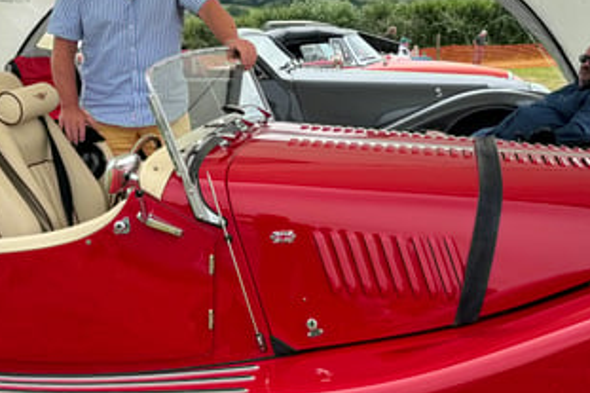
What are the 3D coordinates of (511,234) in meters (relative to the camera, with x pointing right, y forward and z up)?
(0.67, 2.72, -0.12)

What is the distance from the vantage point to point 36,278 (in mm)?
2913

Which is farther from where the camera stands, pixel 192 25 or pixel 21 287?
pixel 192 25

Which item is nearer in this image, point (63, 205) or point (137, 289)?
point (137, 289)

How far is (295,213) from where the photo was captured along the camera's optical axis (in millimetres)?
2801

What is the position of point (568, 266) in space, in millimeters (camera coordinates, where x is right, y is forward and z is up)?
(836, 2708, -214)

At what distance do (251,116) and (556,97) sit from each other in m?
2.77

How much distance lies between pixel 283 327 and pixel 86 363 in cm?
72

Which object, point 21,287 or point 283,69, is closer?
point 21,287

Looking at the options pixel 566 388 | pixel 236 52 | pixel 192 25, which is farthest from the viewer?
pixel 192 25

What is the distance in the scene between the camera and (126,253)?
283 cm

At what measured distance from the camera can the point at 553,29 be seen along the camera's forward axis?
7.92 m

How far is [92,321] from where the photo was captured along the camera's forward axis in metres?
2.91

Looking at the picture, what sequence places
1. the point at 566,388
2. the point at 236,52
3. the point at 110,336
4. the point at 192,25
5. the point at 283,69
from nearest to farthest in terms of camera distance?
1. the point at 566,388
2. the point at 110,336
3. the point at 236,52
4. the point at 283,69
5. the point at 192,25

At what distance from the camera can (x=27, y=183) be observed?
3.53 m

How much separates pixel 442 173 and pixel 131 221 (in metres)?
1.05

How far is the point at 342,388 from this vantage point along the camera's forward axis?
2.58 metres

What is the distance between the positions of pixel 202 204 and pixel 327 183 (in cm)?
42

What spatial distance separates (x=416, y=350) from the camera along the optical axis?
2.68 meters

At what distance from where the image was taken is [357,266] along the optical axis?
2778 millimetres

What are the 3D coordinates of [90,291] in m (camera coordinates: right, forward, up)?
(-0.70, 2.88, -0.32)

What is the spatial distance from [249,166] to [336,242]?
0.41m

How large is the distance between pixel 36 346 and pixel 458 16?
3710 cm
